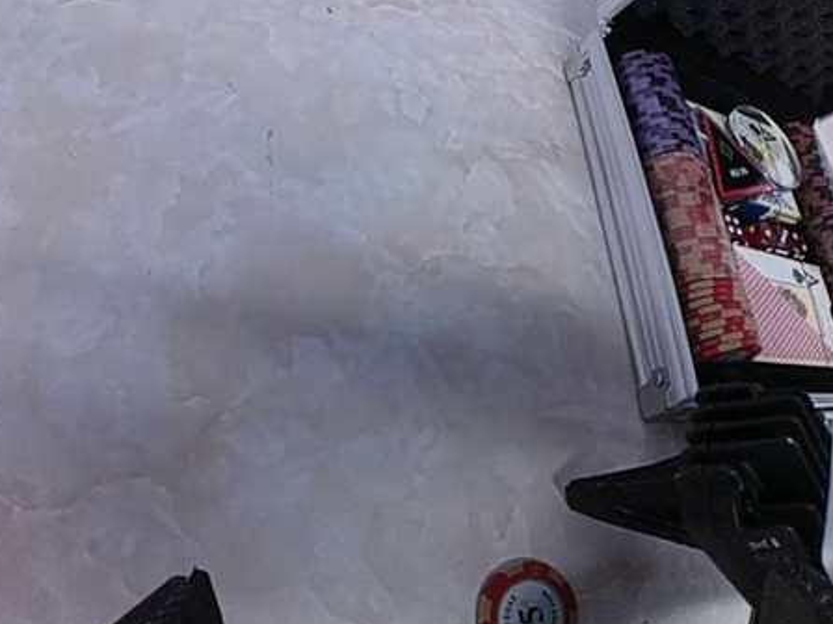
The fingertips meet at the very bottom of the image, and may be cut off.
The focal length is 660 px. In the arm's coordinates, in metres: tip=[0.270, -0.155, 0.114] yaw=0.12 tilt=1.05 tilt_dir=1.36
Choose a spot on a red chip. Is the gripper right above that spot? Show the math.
Red chip: pixel (525, 610)
Going straight down, the gripper lands at: (314, 614)
Gap right in the picture ≈ 0.073 m
Gap up in the picture ≈ 0.002 m
Picture right, in the arm's axes = (cos(yaw), sin(yaw)) = (cos(0.12), sin(0.12)) = (0.993, 0.120)
Picture up, in the arm's axes = (-sin(yaw), cos(yaw)) = (-0.120, 0.993)
Move = gap right × picture right + gap up × picture up = 0.073 × (0.993, 0.120) + 0.002 × (-0.120, 0.993) = (0.072, 0.011) m
Goal = tip + move = (0.270, -0.155) + (0.072, 0.011) = (0.342, -0.144) m
Length of the move = √(0.072² + 0.011²) = 0.073 m
Lined up (within 0.02 m)? 0.073 ≥ 0.02, so no
